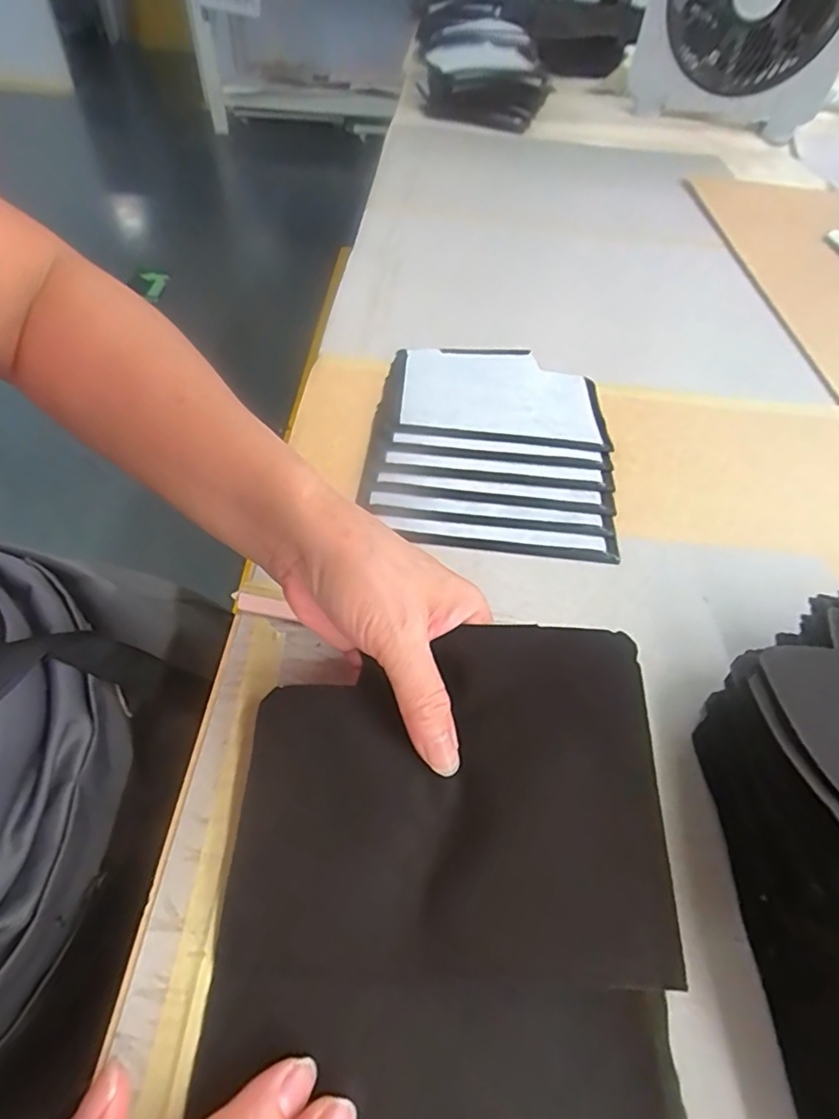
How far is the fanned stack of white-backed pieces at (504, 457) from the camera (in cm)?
43.7
